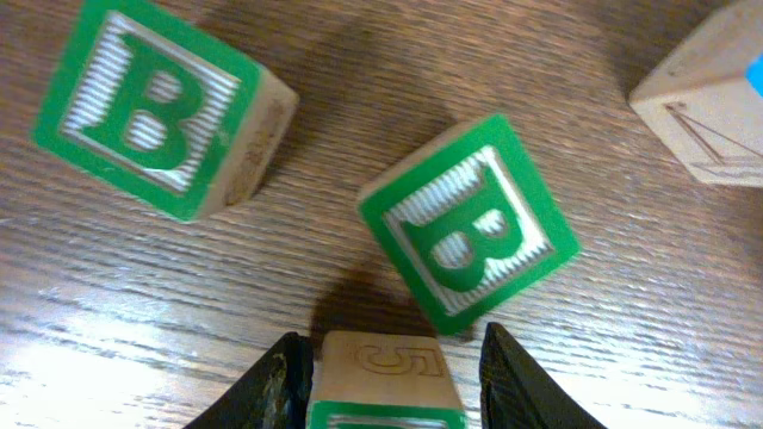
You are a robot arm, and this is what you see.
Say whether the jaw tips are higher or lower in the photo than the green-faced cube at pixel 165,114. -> The jaw tips are lower in the photo.
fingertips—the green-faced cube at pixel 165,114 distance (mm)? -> My estimate: 69 mm.
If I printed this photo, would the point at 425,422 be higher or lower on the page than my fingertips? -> The point at 425,422 is lower in the photo.
